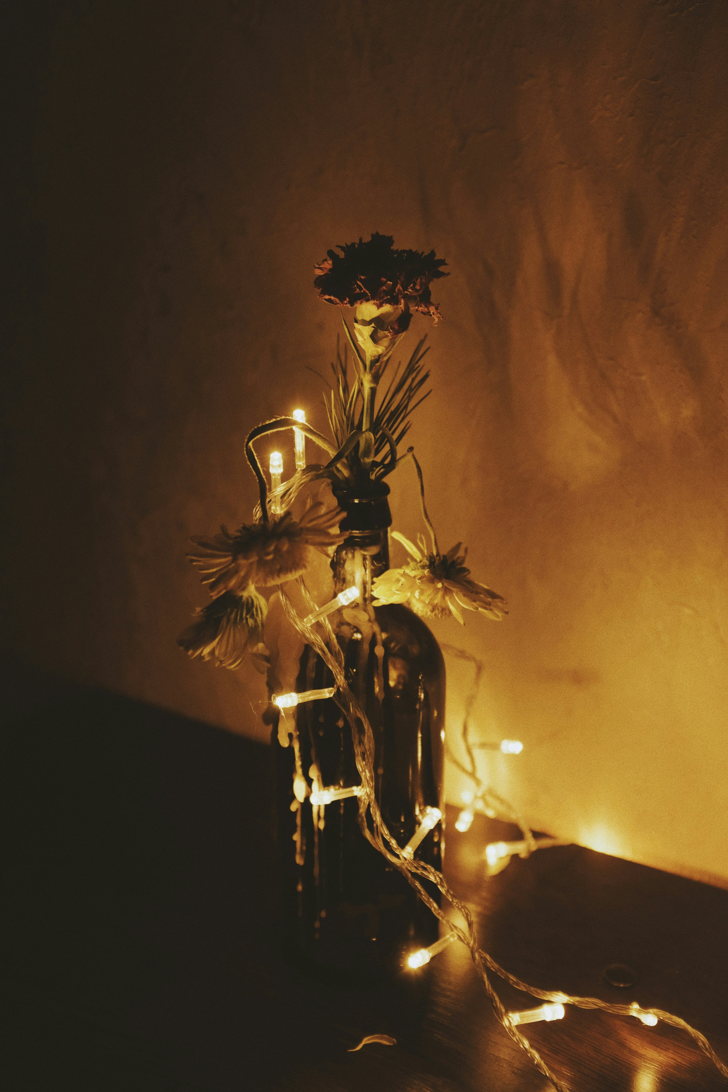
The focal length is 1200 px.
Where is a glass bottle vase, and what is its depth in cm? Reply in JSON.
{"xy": [407, 771], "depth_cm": 73.7}
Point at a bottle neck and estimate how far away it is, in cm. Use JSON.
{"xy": [362, 538], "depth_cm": 69.4}
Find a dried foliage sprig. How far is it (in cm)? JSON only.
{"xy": [383, 414], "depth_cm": 72.9}
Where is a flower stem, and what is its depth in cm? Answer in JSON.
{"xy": [422, 503], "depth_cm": 67.6}
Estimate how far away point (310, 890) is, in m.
0.73
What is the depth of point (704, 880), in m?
0.83
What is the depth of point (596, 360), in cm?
78.3
